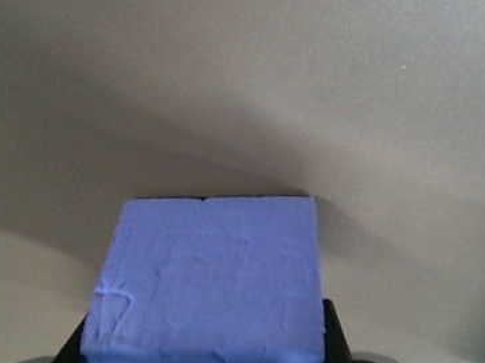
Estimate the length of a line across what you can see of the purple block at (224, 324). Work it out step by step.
Actual size ~ 5.8 cm
Edge pixels: (86, 324), (323, 324)
Size in pixels = 323 - 86 = 237 px
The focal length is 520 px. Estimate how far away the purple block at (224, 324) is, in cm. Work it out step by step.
Distance = focal length * actual size / size in pixels = 520 * 5.8 / 237 = 12.7 cm
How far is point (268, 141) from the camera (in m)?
0.160
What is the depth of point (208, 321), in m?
0.127
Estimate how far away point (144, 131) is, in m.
0.160
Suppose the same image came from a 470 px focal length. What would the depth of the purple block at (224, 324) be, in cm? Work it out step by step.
Distance = focal length * actual size / size in pixels = 470 * 5.8 / 237 = 11.5 cm
